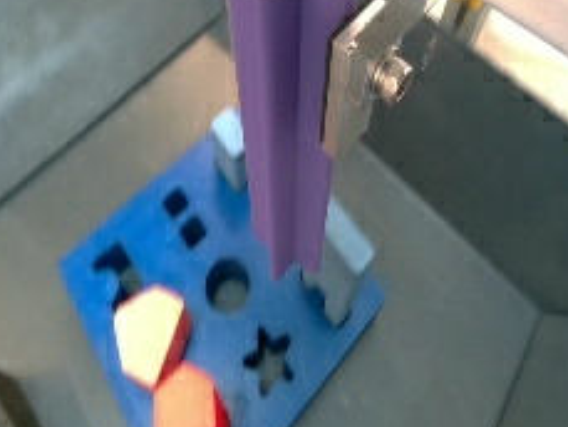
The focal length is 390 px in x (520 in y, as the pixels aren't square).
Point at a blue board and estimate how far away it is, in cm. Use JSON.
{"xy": [187, 227], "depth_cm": 40.4}
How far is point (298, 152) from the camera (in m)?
0.161
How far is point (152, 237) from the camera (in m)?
0.391
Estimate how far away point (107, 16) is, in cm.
51.2
